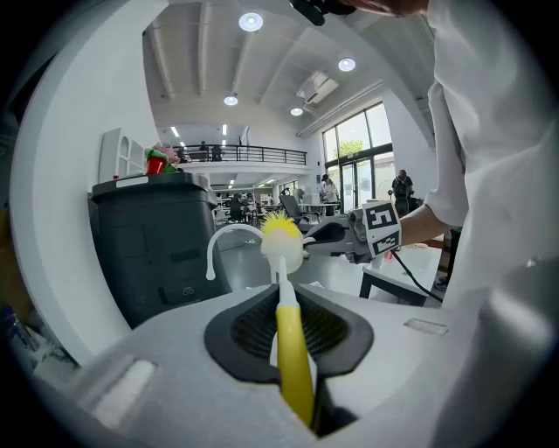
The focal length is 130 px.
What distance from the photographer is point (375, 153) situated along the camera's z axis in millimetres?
3875

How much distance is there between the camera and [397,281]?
0.52 m

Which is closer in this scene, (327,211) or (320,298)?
(320,298)

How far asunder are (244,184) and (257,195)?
0.92 meters

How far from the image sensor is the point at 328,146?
5.67m

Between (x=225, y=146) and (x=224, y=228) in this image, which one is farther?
(x=225, y=146)

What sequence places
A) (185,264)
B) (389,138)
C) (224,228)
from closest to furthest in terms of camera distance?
(224,228) → (185,264) → (389,138)

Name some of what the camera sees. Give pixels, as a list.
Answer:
- toilet brush (285, 252)

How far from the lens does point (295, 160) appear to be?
643.0 centimetres

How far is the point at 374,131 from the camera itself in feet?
12.05

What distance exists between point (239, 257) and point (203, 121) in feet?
17.72

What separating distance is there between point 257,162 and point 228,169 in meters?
1.30

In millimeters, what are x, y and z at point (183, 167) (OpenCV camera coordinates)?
(-3846, -2042, 4264)

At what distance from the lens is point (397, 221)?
0.18m

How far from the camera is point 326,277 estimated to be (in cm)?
147.8

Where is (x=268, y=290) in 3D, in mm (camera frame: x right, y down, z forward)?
(-10, 54, 93)

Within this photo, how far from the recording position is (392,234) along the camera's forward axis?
188mm

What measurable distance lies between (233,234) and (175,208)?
3.33 metres
